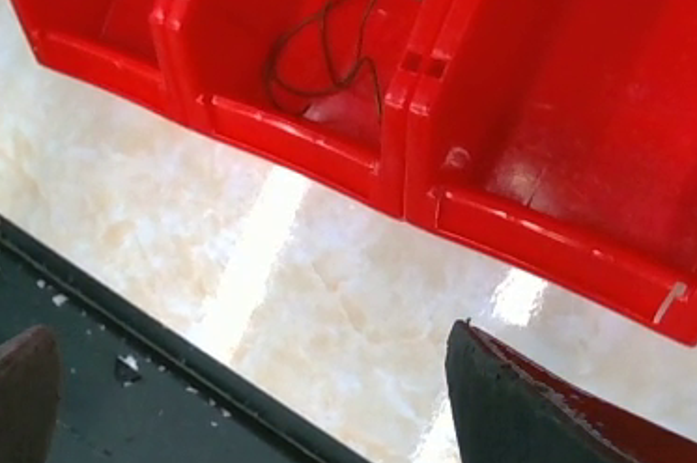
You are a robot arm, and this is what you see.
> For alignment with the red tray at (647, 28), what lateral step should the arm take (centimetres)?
16.0 centimetres right.
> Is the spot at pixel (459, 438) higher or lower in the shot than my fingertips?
In the shot, the spot at pixel (459, 438) appears lower than the fingertips.
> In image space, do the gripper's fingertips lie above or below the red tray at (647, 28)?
The gripper's fingertips appear below the red tray at (647, 28) in the picture.
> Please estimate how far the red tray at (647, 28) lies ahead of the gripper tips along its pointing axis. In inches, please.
7.1 inches from the fingertips.
